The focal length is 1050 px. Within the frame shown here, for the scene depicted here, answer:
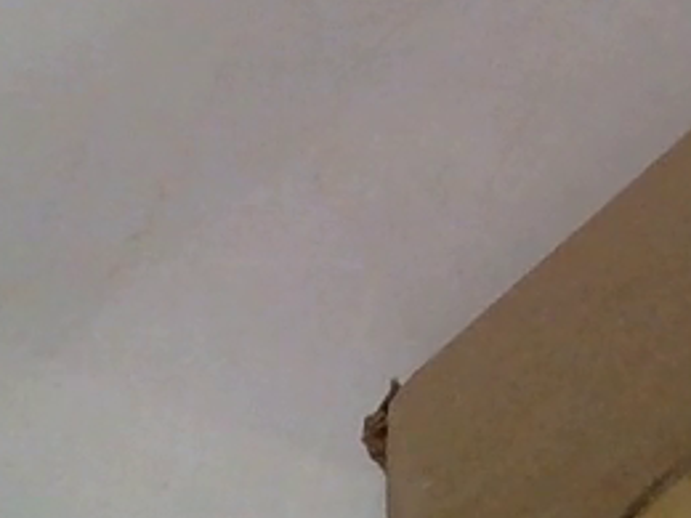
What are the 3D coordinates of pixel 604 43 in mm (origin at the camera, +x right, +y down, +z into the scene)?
(69, -57, 272)

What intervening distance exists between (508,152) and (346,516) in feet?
0.335

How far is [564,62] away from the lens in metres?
0.273

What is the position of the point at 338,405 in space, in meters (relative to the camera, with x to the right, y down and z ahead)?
(-0.001, 0.037, 0.273)

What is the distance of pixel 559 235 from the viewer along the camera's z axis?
268 millimetres

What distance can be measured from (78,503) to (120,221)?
0.242ft

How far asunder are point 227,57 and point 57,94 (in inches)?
1.89

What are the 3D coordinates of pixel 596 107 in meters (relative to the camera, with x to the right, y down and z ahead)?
(0.067, -0.040, 0.271)

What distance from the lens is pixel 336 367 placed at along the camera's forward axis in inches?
10.77

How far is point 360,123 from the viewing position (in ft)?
0.915

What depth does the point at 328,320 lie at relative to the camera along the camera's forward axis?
0.902 ft

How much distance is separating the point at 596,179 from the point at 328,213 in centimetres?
7.1

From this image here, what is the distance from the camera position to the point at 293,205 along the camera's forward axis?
0.279 meters

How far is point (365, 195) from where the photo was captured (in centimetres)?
27.7

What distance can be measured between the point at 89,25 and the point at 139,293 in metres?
0.076

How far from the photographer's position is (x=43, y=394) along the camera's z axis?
11.15 inches

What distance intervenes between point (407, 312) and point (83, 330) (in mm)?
86

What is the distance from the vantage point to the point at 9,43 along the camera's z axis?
0.294m
